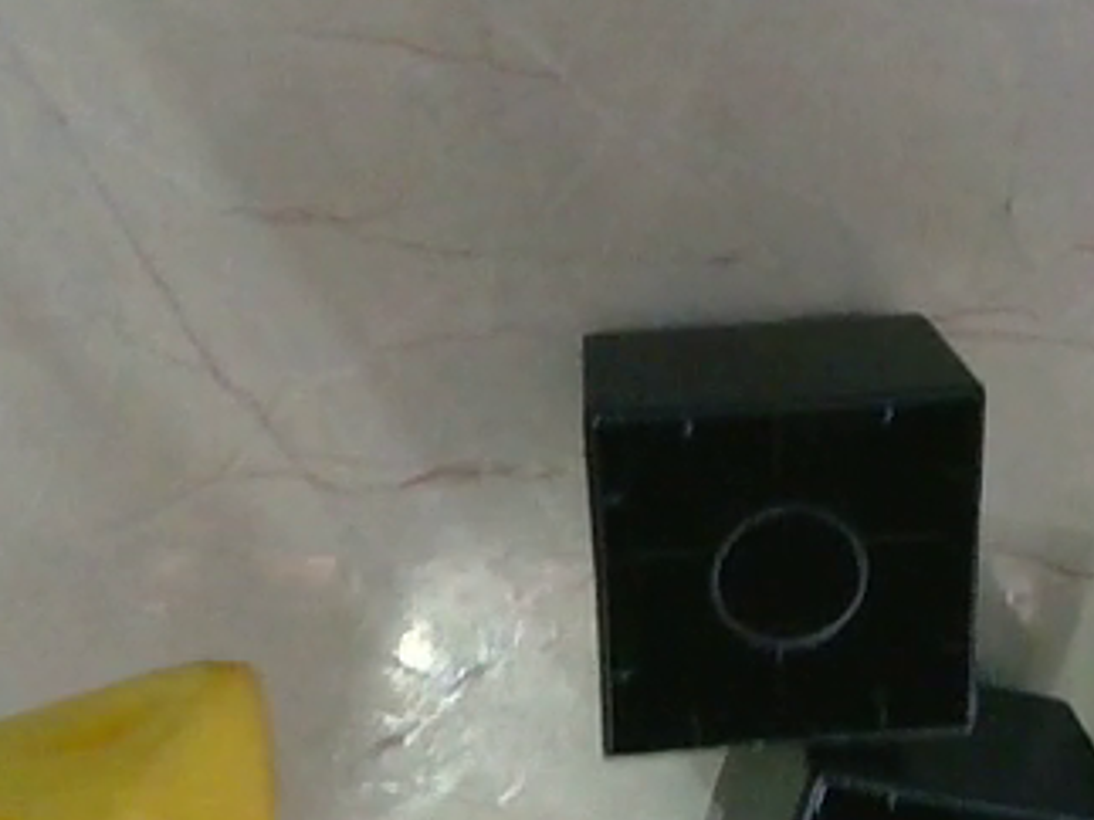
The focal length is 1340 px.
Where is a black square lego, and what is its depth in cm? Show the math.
Position in the image: (780, 465)
Endpoints: (778, 324), (803, 740)
Apparent size = √((803 - 778)² + (740 - 324)²) = 417 px
True size ≈ 3.6 cm
Depth = focal length · true size / apparent size = 1340 · 3.6 / 417 = 11.6 cm
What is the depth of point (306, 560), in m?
0.129
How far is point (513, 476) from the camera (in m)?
0.129
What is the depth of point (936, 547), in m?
0.110
